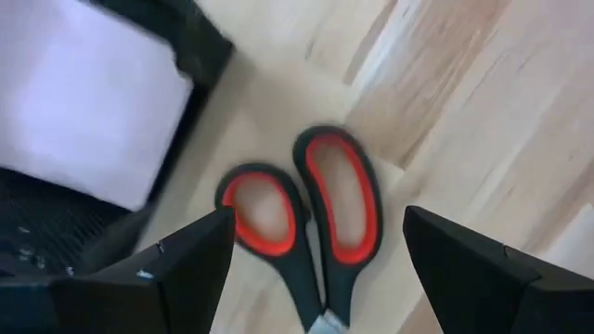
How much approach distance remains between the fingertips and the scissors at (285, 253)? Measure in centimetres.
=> 2.5 cm.
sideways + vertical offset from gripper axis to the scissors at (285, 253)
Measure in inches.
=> Left: 0.7 in and down: 1.3 in.
